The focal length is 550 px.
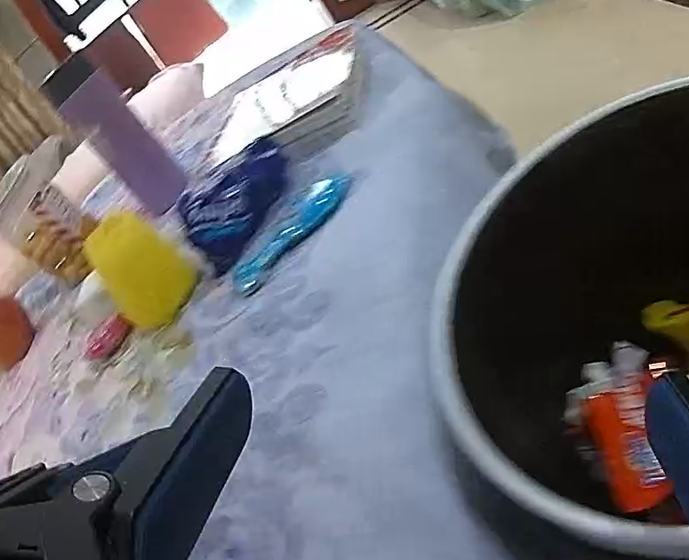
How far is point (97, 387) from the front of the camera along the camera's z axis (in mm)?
387

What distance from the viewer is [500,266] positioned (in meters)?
0.226

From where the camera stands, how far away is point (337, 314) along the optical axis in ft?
0.877

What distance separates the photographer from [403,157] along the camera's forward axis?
13.31 inches

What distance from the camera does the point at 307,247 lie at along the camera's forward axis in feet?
1.091

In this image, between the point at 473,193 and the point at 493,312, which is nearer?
the point at 493,312

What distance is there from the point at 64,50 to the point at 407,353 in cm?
290.2

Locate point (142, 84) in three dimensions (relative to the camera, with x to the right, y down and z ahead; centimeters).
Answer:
(-148.7, -133.0, 356.6)

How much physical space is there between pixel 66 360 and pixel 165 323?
0.544 feet

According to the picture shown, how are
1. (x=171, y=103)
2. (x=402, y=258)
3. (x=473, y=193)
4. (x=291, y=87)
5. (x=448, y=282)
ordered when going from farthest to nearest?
(x=171, y=103)
(x=291, y=87)
(x=473, y=193)
(x=402, y=258)
(x=448, y=282)

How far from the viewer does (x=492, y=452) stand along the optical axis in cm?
15.3

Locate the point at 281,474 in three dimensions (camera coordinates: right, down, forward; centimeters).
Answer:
(-2.9, 8.4, 22.8)

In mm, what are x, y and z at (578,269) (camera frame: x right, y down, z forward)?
(110, -4, 243)

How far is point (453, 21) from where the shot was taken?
1.759 m

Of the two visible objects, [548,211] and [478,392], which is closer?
[478,392]

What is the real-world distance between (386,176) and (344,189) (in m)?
0.033

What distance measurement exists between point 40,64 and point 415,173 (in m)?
2.877

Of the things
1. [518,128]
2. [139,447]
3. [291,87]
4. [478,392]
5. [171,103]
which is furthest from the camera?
[171,103]

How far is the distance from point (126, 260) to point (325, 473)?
223 mm

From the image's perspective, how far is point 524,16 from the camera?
1503mm

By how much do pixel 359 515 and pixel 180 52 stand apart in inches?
155.01

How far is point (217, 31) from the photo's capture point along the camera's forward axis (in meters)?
3.522

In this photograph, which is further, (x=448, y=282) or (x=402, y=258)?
(x=402, y=258)
